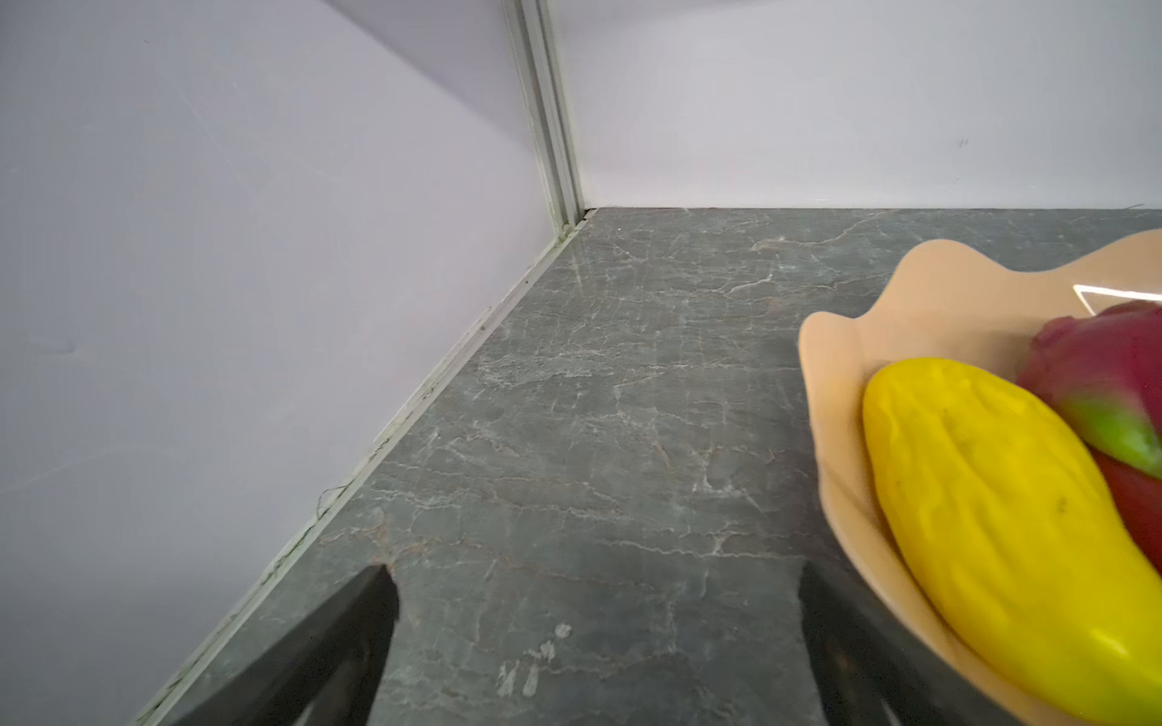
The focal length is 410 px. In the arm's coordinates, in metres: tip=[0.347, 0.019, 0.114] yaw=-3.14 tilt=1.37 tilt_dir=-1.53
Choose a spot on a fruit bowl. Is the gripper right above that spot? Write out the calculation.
Fruit bowl: pixel (958, 308)
Going straight down, the gripper lands at: (627, 718)
Gap right in the image ~ 0.196 m
Gap up in the image ~ 0.142 m
Image right, in the arm's axes = (cos(yaw), sin(yaw)) = (cos(-3.14), sin(-3.14)) = (-1.000, -0.002)
Image up, in the arm's axes = (-sin(yaw), cos(yaw)) = (0.002, -1.000)
Move = gap right * image right + gap up * image up = 0.196 * (-1.000, -0.002) + 0.142 * (0.002, -1.000) = (-0.196, -0.142) m
Target = tip + move = (0.347, 0.019) + (-0.196, -0.142) = (0.151, -0.123) m
Length of the move = sqrt((-0.196)**2 + (-0.142)**2) = 0.242 m
Lined up (within 0.02 m)? 0.242 >= 0.02, so no
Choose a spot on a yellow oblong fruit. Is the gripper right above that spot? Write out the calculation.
Yellow oblong fruit: pixel (1026, 563)
Going straight down, the gripper lands at: (627, 718)
Gap right in the image ~ 0.115 m
Gap up in the image ~ 0.010 m
Image right, in the arm's axes = (cos(yaw), sin(yaw)) = (cos(-3.14), sin(-3.14)) = (-1.000, -0.002)
Image up, in the arm's axes = (-sin(yaw), cos(yaw)) = (0.002, -1.000)
Move = gap right * image right + gap up * image up = 0.115 * (-1.000, -0.002) + 0.010 * (0.002, -1.000) = (-0.115, -0.010) m
Target = tip + move = (0.347, 0.019) + (-0.115, -0.010) = (0.232, 0.009) m
Length of the move = sqrt((-0.115)**2 + (-0.010)**2) = 0.115 m
Lined up (within 0.02 m)? 0.115 >= 0.02, so no
